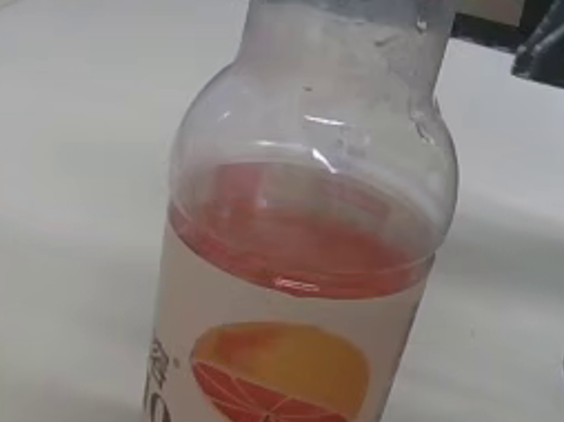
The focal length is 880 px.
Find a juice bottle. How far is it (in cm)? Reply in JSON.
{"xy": [311, 156], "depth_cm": 17.7}
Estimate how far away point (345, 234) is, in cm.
17.8
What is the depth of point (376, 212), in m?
0.177
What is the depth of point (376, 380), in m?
0.199
